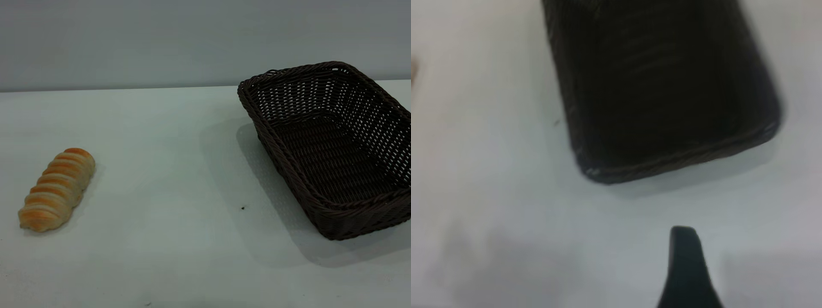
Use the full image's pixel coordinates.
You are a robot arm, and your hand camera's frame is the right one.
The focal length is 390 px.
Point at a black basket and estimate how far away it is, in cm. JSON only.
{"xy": [661, 82], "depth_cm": 45.3}
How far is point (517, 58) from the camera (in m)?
0.527
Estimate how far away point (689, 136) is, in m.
0.428
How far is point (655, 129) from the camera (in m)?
0.440
